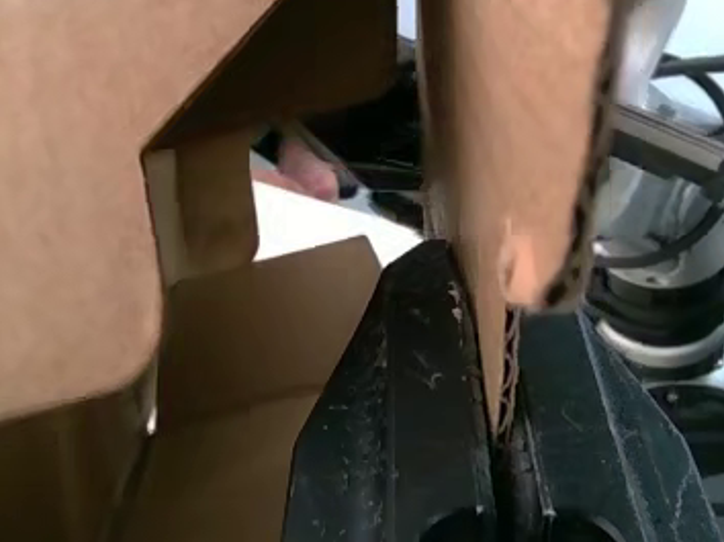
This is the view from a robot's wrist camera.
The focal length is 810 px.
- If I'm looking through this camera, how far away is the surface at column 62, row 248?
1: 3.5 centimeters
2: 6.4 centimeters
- 2
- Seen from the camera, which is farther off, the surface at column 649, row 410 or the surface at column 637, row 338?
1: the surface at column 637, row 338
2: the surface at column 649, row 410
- 1
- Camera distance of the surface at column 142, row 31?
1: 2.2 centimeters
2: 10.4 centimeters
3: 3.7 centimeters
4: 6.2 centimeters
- 4
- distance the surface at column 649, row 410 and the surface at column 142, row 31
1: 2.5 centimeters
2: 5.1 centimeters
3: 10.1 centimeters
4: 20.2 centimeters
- 2
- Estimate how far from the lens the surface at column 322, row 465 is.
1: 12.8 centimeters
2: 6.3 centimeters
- 2
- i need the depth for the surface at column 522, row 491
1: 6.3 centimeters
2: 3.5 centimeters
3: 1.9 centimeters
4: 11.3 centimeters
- 1
